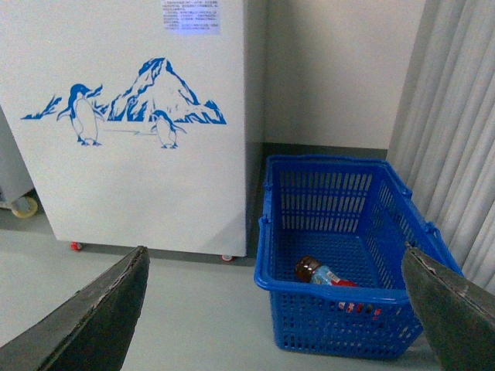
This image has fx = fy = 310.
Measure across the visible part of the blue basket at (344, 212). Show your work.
Actual span ≈ 47.3 cm
Opposite edges: (351, 355), (367, 160)
Span in pixels = √((367 - 351)² + (355 - 160)²) = 196 px
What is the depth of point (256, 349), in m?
0.644
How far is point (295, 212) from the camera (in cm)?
91.3
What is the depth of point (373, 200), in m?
0.845
